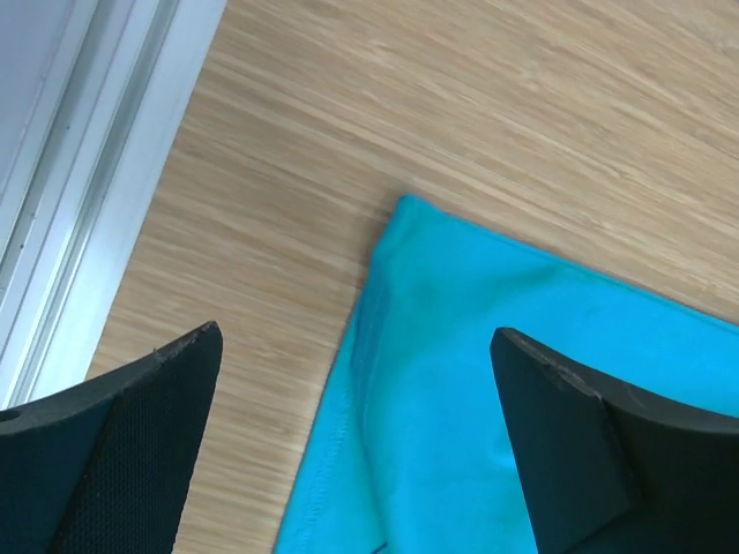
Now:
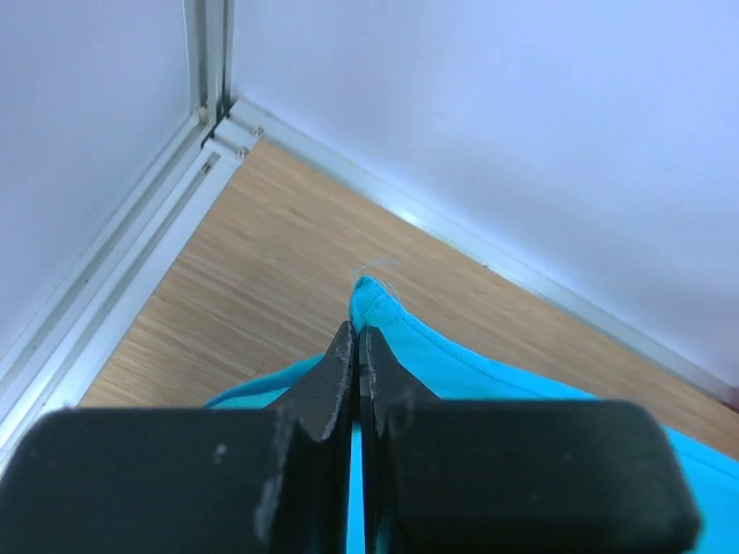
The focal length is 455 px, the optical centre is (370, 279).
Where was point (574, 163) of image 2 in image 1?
out of view
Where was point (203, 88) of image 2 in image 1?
out of view
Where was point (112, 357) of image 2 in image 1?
[131, 268]
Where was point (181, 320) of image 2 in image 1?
[234, 190]
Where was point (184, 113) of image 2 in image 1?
out of view
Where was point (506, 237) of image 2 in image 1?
out of view
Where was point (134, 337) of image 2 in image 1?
[160, 231]
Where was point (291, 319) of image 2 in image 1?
[428, 168]
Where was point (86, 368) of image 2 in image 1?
[96, 288]
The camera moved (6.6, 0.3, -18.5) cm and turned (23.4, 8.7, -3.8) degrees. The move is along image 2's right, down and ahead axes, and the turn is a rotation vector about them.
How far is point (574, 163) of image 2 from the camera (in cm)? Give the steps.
Match in image 1: out of view, so can't triangulate
Depth by eye: about 37.1 cm
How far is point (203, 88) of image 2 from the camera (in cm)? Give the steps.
Match in image 1: out of view, so can't triangulate
Depth by eye: about 44.3 cm
